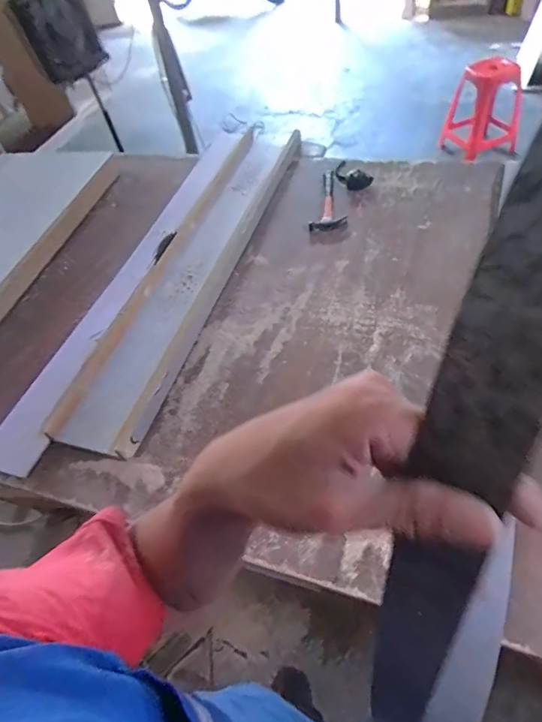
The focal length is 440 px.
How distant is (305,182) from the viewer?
4.181ft

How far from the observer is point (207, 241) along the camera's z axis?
45.42 inches

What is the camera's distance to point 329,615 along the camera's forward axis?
125.9cm

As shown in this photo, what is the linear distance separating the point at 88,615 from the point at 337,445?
8.35 inches

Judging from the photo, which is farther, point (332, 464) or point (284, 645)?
point (284, 645)

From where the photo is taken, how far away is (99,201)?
1.339 metres

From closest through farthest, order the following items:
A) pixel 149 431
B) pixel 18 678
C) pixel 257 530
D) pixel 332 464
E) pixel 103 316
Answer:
pixel 332 464
pixel 18 678
pixel 257 530
pixel 149 431
pixel 103 316

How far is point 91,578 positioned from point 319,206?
3.674ft

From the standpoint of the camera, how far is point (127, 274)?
1.175 metres

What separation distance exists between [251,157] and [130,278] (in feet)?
1.829

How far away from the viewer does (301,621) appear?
4.177 ft

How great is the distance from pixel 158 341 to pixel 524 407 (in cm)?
90.7

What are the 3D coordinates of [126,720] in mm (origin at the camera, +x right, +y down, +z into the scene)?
(-78, 195, 236)

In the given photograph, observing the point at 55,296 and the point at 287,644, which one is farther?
the point at 287,644

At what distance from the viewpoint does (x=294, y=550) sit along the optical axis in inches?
26.99

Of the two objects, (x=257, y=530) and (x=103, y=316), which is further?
(x=103, y=316)

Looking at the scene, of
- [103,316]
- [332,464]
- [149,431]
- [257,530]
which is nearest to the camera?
[332,464]

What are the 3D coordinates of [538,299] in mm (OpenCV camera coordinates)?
(89, -20, 144)

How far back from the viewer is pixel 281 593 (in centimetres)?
132.7

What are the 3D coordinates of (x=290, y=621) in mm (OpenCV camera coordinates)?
(59, 769, 1282)

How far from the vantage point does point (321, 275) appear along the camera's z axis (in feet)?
3.449

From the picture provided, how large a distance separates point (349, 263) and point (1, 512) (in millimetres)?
1583

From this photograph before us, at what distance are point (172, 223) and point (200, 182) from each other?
0.580 feet
